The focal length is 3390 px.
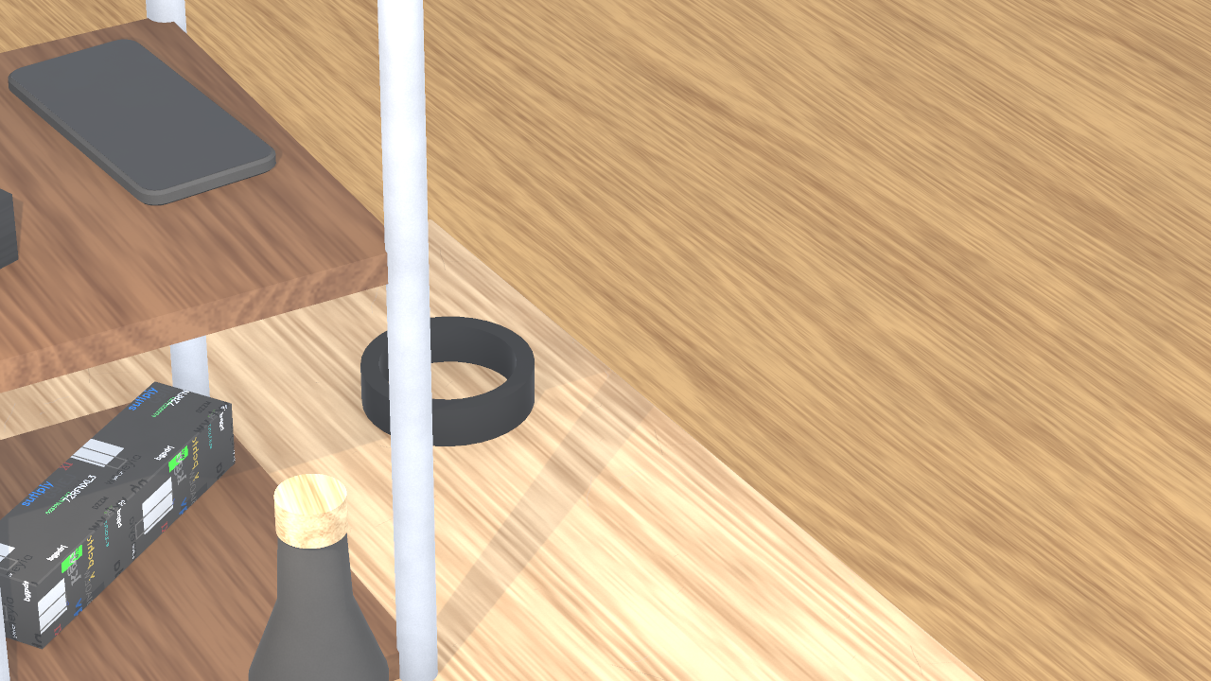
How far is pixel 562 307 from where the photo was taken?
10.609ft

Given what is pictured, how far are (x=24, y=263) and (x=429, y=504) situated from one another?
228 millimetres

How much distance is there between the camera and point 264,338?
1940mm

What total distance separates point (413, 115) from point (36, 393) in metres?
0.468

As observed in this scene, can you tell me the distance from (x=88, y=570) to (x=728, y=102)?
197.6 centimetres

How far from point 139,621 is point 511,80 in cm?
199.1

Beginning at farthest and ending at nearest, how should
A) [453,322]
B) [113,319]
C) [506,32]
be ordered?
1. [506,32]
2. [453,322]
3. [113,319]

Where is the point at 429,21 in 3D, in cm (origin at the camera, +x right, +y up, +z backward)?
(-19.5, 35.2, -374.4)

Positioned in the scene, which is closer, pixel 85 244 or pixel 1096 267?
pixel 85 244

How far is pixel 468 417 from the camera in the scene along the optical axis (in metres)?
1.839

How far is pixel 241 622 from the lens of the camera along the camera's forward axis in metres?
1.683

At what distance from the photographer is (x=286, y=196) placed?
1.587 meters

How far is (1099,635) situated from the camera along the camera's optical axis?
2.803m

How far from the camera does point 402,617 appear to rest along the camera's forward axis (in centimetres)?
164.9

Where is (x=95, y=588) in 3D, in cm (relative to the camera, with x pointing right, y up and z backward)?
(-25.5, -12.4, -169.6)

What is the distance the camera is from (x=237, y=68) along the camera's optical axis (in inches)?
143.48

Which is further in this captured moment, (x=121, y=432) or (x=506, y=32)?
(x=506, y=32)
